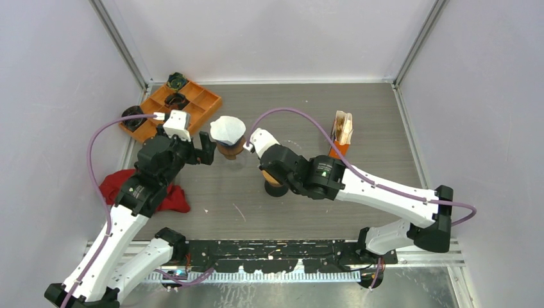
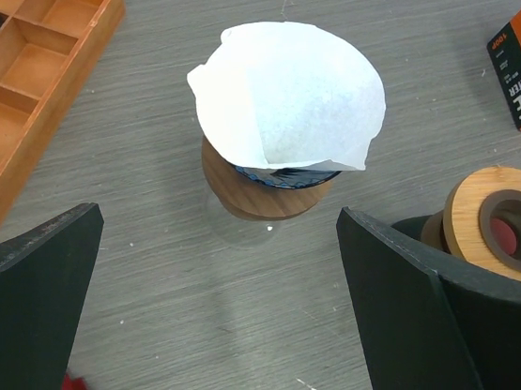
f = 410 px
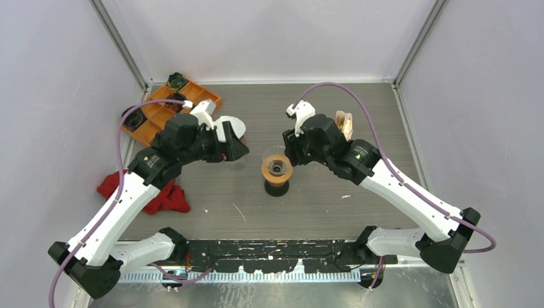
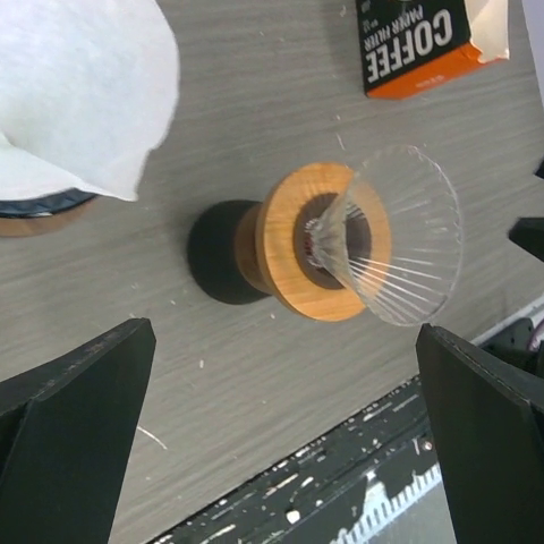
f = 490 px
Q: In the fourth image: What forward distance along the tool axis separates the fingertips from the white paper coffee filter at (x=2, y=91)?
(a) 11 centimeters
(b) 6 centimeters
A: a
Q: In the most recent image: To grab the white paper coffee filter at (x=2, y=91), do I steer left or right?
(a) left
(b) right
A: a
